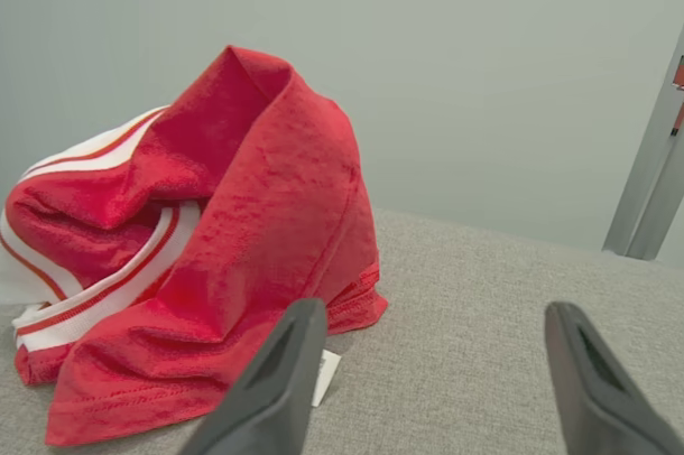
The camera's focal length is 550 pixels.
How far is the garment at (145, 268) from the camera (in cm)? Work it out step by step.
Real size ≈ 16.5 cm
Edge pixels: (16, 338), (356, 155)
Size in pixels = √((356 - 16)² + (338 - 155)²) = 386 px
Depth = focal length × real size / size in pixels = 550 × 16.5 / 386 = 23.5 cm
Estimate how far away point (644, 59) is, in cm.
63.7
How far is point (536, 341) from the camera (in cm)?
31.7
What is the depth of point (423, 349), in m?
0.298
